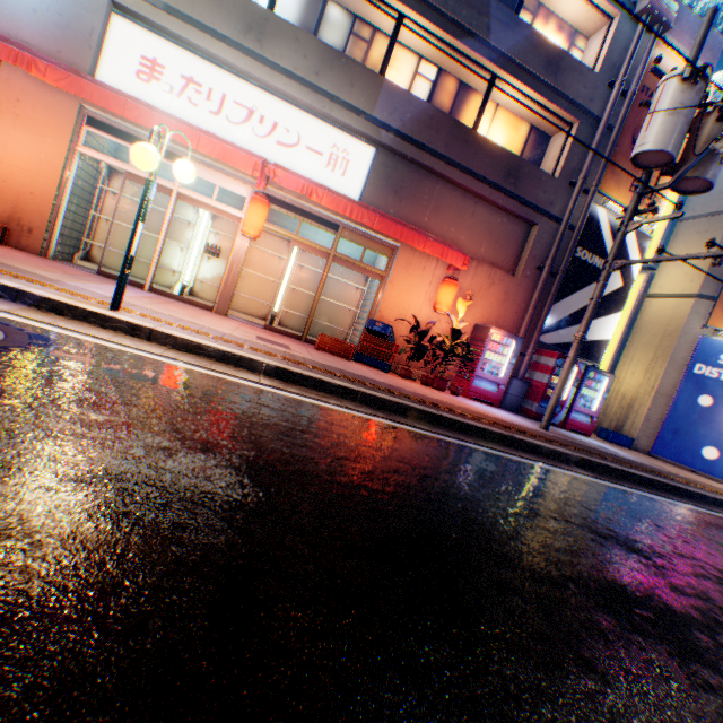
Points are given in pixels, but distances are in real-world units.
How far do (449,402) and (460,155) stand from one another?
6.71 meters

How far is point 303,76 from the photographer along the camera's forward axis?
8.35 m

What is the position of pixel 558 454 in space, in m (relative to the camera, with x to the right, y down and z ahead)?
(3.42, 1.62, 6.27)

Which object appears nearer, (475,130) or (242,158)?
(242,158)

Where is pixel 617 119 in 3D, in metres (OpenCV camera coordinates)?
(7.27, -6.89, 10.27)

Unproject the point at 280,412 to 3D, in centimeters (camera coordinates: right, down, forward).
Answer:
(-79, 50, 354)

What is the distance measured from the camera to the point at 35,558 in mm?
1150

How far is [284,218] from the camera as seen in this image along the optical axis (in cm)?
1062

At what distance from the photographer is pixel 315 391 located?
16.3 ft

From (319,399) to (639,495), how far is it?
18.1ft

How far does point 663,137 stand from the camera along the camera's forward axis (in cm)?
716

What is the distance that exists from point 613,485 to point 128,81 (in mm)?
12334

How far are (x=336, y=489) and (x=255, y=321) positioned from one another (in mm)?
8708

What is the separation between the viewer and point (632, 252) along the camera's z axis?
11258mm

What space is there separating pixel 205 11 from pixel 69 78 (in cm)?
323

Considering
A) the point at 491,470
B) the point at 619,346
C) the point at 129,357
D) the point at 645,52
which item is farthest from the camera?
the point at 619,346

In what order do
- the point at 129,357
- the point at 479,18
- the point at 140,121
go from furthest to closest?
the point at 479,18 > the point at 140,121 > the point at 129,357

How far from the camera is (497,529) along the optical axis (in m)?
2.62

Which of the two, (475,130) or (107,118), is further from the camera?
(475,130)

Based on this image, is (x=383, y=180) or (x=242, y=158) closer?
(x=242, y=158)

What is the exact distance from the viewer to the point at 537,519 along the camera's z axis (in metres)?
3.11

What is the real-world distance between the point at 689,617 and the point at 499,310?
916 cm

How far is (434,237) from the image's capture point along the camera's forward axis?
9547 millimetres
